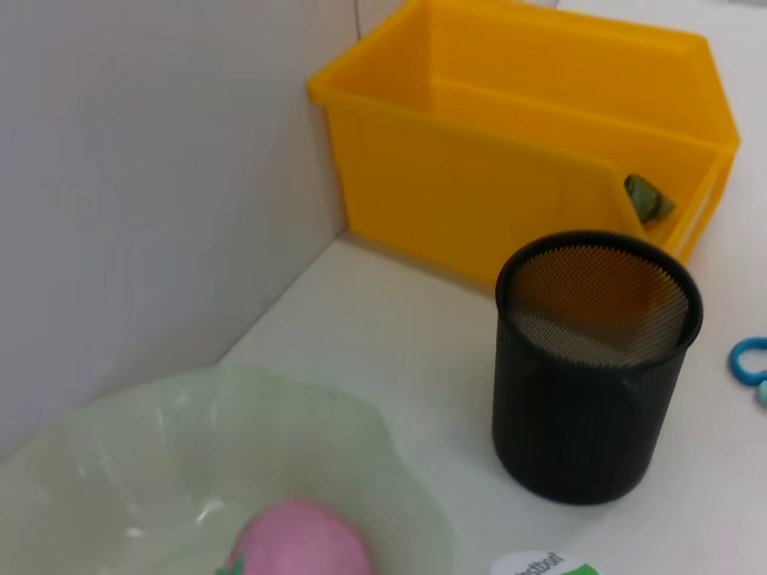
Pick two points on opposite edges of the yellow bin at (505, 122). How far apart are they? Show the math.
True span ≈ 24.5 cm
Edge pixels: (332, 142), (738, 142)
Apparent span = 738 − 332 = 406 px
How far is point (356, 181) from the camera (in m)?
0.465
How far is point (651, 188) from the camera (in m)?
0.460
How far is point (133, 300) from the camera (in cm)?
36.4
